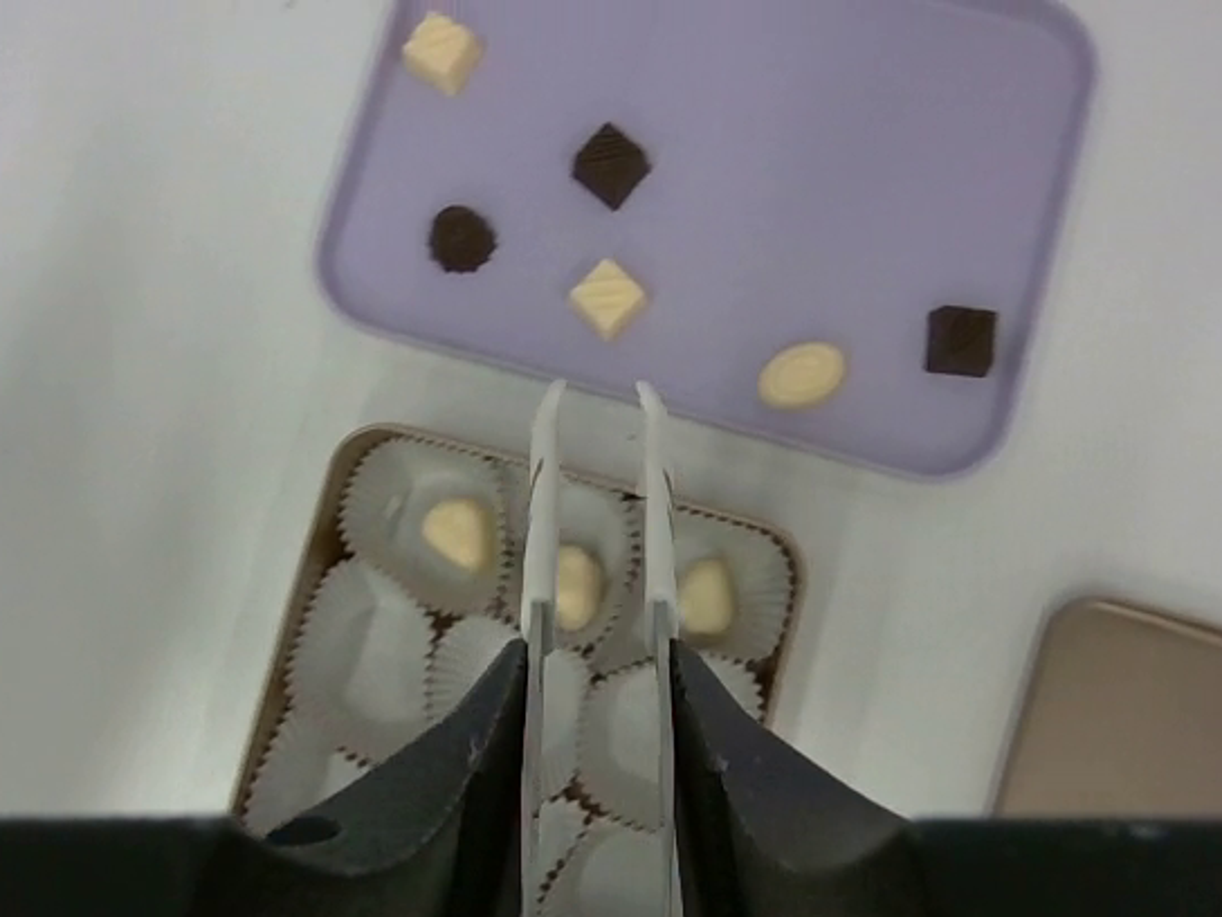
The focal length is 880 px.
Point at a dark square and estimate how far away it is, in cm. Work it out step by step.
Position in the image: (609, 167)
Edge pixels: (584, 144), (635, 185)
Size in pixels = √((635 − 584)² + (185 − 144)²) = 65 px
Physical size ≈ 2.7 cm
Depth = focal length × physical size ÷ size in pixels = 880 × 2.7 ÷ 65 = 36.6 cm
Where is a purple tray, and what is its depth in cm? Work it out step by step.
Position in the image: (865, 158)
Edge pixels: (371, 85), (1049, 256)
Size in pixels = √((1049 − 371)² + (256 − 85)²) = 699 px
Physical size ≈ 31.1 cm
Depth = focal length × physical size ÷ size in pixels = 880 × 31.1 ÷ 699 = 39.2 cm
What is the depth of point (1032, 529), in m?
0.371
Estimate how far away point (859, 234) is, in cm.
38.2
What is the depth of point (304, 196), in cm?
39.7
